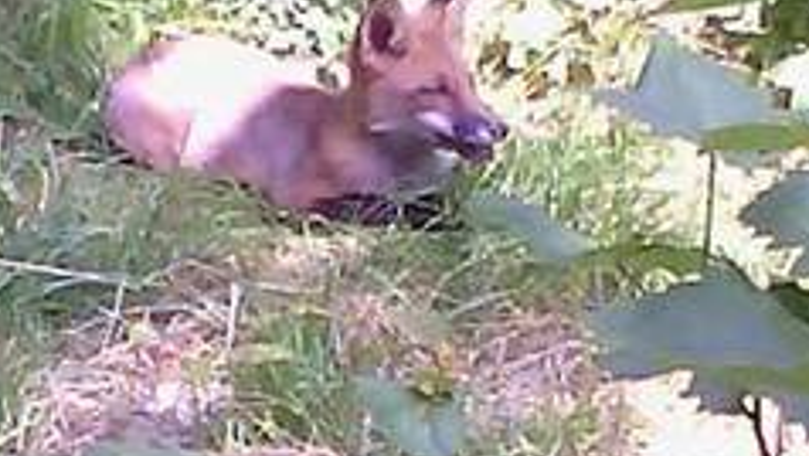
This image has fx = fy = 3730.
Along the camera's viewing axis, the animal in grass seen at 317,117 is 483 cm out.
